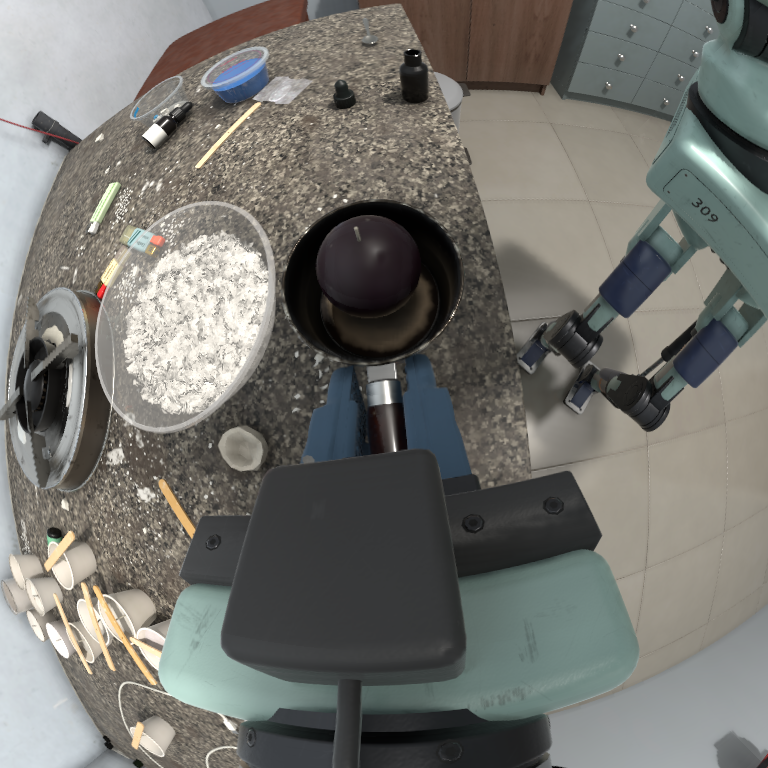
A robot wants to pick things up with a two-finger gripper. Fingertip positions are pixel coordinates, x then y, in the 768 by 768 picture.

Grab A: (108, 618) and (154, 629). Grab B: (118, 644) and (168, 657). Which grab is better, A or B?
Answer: B

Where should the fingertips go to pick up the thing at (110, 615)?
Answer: [[109, 569], [133, 637]]

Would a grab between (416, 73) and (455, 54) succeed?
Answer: No

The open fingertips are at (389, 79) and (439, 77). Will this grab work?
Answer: Yes

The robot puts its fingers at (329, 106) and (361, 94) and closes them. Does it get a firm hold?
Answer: Yes

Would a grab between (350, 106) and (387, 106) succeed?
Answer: No

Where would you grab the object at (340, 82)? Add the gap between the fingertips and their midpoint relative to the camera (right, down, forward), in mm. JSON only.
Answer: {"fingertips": [[328, 104], [362, 95]], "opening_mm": 37, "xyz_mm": [-41, -297, 266]}

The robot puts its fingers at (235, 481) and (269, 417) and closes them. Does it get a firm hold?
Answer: Yes

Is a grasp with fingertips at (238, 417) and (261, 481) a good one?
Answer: Yes

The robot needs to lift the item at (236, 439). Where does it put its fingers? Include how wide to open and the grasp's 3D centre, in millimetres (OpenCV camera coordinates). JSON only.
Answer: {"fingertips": [[243, 412], [253, 484]], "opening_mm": 55, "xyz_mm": [-101, 48, 237]}

